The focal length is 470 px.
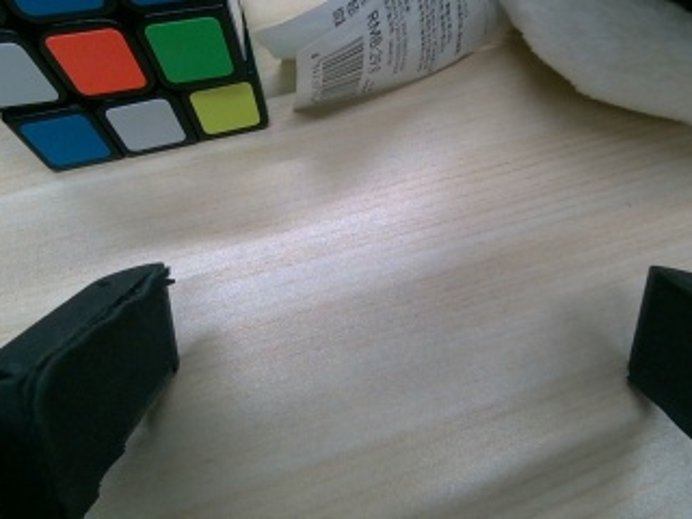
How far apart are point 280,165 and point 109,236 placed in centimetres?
5.5

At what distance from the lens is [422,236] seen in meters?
0.14

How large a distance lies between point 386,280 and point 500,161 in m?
0.06

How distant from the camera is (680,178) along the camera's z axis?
149 millimetres

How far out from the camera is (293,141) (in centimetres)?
15.5

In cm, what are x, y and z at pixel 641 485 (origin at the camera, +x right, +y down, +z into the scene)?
(7.2, 5.5, 11.1)

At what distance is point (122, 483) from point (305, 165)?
100 mm

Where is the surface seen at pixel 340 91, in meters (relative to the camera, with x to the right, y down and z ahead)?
(-0.002, -0.054, 0.152)

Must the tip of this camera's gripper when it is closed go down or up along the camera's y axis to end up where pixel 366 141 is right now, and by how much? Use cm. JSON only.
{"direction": "up", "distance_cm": 4.6}

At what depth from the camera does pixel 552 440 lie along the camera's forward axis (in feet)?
0.38

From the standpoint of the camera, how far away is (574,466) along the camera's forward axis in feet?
0.37

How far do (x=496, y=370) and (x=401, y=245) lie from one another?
4.4 centimetres

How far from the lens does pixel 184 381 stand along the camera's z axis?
11.5 centimetres

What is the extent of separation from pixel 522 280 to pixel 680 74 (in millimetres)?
75

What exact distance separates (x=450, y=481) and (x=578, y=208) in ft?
0.29

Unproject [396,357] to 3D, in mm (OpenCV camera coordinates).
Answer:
(14, 26, 126)

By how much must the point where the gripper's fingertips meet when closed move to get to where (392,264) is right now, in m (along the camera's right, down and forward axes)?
(0.000, -0.006, 0.024)

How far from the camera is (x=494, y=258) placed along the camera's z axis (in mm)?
138

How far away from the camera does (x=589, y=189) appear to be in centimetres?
14.7

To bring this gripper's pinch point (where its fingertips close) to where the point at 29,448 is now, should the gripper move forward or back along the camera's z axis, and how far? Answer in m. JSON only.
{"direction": "back", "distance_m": 0.055}

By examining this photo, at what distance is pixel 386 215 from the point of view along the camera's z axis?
14.4 cm

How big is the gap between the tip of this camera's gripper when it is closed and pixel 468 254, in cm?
3.5
